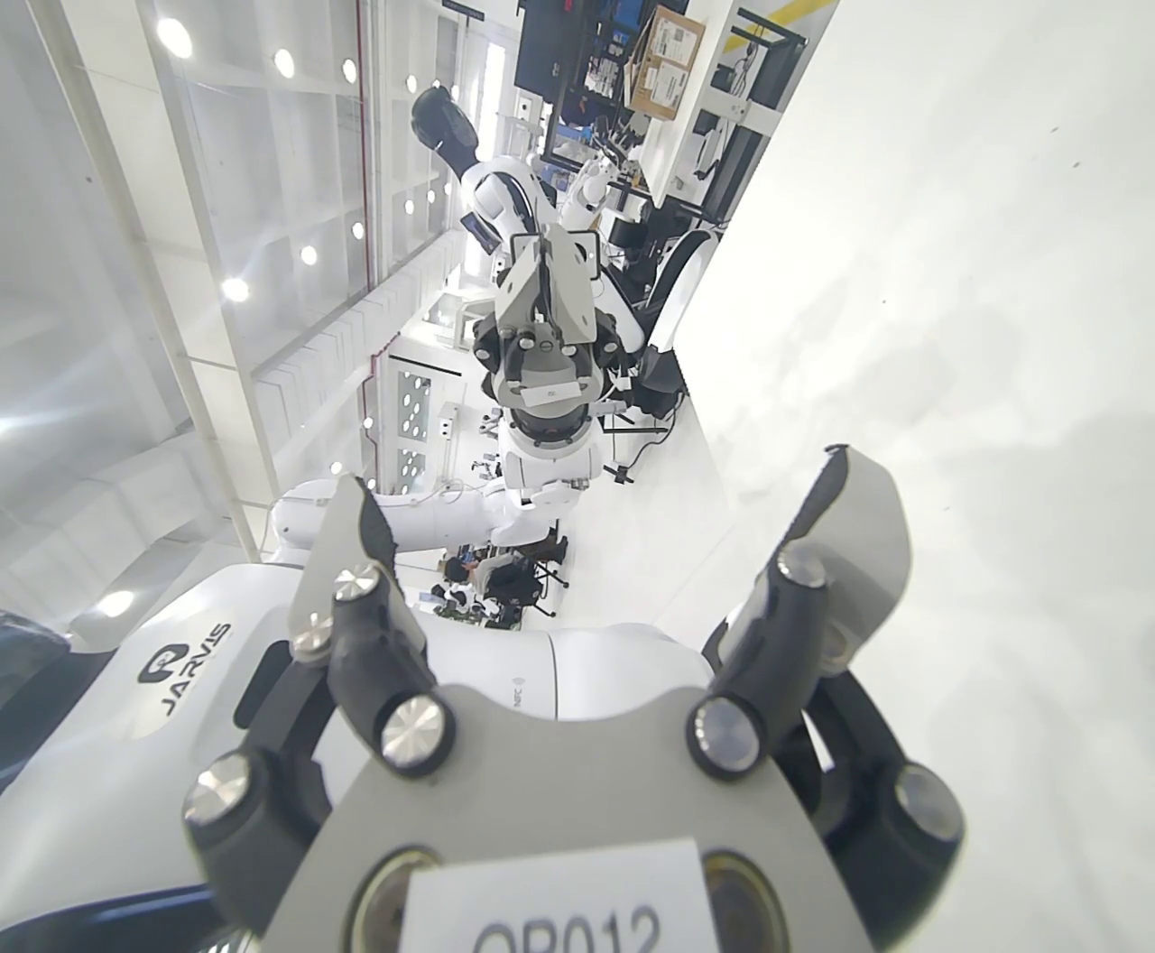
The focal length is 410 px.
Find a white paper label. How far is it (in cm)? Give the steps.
Location: (639, 898)
Edge pixels: (408, 896), (706, 896)
Span in pixels = 706 − 408 = 298 px
Physical span ≈ 3.2 cm
Distance = focal length × physical span / span in pixels = 410 × 3.2 / 298 = 4.4 cm
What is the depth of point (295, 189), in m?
4.003
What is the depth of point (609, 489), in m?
3.526
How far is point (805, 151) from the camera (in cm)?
39.5
